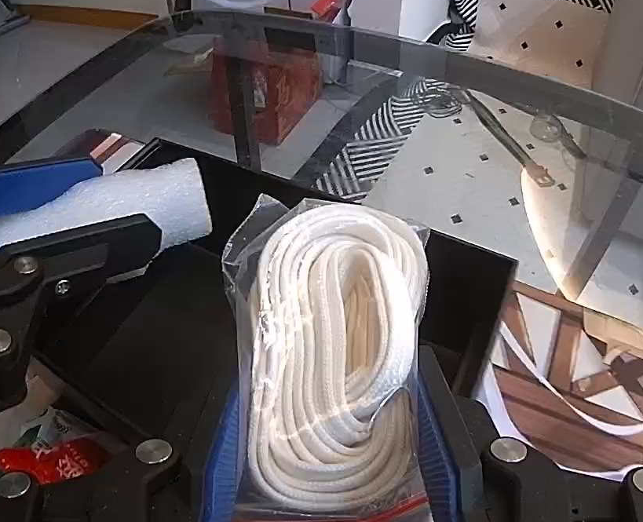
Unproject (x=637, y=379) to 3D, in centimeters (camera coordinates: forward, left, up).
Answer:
(21.3, -16.9, -6.5)

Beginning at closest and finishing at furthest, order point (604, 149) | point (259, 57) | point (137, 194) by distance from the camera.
point (137, 194)
point (604, 149)
point (259, 57)

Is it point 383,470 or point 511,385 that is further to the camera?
point 511,385

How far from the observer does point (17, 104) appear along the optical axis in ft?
4.119

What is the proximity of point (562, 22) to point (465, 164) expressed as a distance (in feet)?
4.215

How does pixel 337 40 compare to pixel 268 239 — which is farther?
pixel 337 40

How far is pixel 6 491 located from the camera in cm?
6.2

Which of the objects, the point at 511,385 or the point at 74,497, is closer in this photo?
the point at 74,497

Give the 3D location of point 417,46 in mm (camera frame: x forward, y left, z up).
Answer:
(456, -99, 221)

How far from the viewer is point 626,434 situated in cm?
19.4

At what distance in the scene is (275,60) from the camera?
0.455 metres

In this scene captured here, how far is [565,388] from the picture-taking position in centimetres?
21.4

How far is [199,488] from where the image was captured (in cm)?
7.3

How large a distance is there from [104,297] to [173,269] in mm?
43

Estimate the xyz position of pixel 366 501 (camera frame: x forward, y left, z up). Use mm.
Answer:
(105, -10, -58)

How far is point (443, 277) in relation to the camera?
0.191 metres

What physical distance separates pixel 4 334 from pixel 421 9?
130.0cm

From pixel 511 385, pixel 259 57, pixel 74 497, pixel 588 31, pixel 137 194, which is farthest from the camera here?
pixel 588 31

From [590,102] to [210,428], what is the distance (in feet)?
1.546

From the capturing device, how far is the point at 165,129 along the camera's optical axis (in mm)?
371

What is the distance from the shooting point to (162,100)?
0.400 metres

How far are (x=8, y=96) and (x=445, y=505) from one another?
5.634 ft

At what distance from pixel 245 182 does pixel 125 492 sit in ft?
0.533
